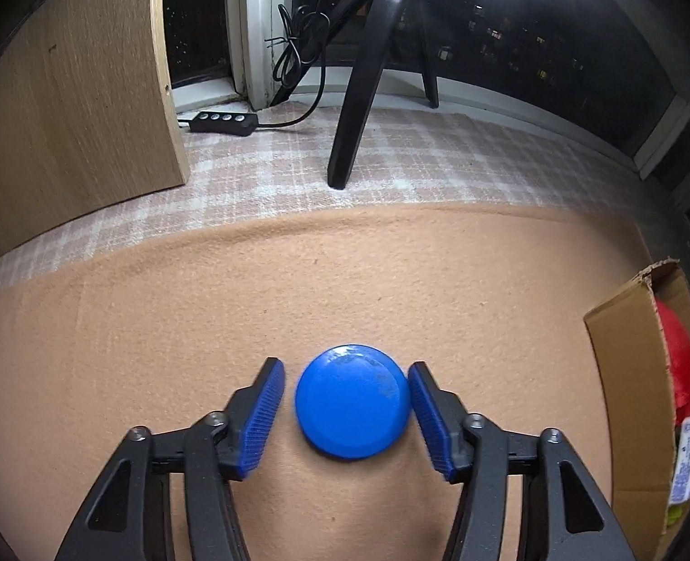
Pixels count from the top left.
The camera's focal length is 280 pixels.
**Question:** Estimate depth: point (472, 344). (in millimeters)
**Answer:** I'd estimate 130 millimeters.

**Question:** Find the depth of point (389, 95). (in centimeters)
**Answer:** Estimated at 24.0 centimeters.

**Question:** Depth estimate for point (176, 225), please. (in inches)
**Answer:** Estimated at 5.7 inches.

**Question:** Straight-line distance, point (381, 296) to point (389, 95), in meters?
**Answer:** I get 0.226 meters.

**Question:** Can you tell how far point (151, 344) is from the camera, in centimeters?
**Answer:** 11.2 centimeters.

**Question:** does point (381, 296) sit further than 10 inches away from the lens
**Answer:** No.

